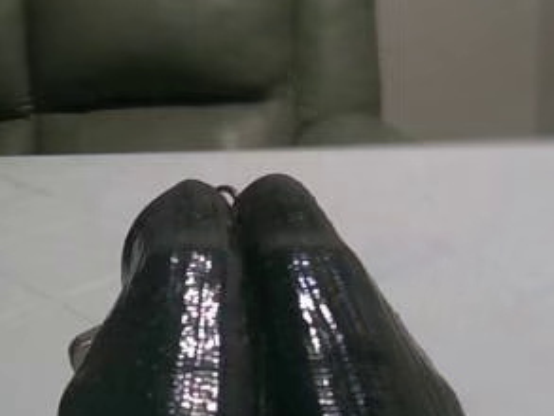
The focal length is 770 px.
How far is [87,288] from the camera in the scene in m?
0.46

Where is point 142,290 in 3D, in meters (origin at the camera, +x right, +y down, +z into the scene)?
(-0.012, 0.007, 0.069)

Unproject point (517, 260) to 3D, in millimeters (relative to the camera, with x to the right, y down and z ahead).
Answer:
(141, 30, 487)

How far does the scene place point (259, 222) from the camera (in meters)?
0.09

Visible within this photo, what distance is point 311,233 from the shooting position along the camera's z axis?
0.273 feet

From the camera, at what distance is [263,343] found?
0.07m

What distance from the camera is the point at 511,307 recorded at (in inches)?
16.94

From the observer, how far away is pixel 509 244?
50.9 cm

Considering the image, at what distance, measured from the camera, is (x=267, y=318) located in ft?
0.23

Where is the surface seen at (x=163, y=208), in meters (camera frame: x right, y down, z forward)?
(-0.013, 0.000, 0.084)

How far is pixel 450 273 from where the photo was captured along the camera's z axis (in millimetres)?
471

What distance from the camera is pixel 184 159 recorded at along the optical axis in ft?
2.54
